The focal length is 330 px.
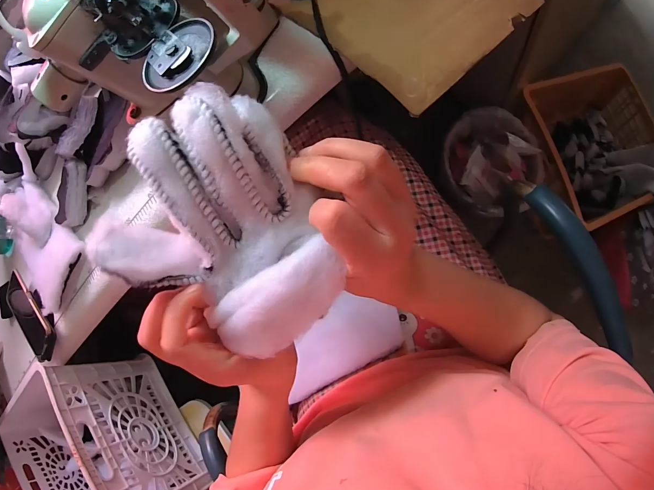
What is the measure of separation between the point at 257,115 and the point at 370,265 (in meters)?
0.107

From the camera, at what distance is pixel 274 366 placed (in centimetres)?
23.0

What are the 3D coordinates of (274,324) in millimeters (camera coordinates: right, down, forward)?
(-30, 46, 188)

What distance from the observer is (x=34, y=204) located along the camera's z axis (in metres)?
0.356

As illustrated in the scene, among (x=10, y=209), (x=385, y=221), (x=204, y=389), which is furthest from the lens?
(x=204, y=389)

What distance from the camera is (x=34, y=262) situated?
349 mm

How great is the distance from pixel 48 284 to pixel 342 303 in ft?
1.341

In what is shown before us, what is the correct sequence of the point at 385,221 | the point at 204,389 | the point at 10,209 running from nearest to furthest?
the point at 385,221 → the point at 10,209 → the point at 204,389

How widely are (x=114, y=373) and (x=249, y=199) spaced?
1.797 ft

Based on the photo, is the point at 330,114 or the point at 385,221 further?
the point at 330,114

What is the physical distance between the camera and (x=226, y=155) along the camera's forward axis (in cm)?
16.4

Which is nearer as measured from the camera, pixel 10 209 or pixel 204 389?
pixel 10 209

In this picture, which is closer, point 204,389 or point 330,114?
point 330,114

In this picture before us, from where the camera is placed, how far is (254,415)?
0.270m

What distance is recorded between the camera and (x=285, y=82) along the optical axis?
314 millimetres

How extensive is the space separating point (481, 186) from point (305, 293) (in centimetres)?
66.2

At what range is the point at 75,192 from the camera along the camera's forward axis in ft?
1.108

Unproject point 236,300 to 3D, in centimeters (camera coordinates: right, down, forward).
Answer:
(-5.2, 3.3, 18.5)

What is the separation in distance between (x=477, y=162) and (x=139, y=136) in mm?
705

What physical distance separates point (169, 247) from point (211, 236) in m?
0.030

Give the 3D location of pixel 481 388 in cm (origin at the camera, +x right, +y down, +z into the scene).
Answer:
(12.6, 11.2, 22.7)

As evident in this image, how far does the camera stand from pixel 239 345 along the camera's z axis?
0.196 m

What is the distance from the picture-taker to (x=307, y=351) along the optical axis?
385 mm
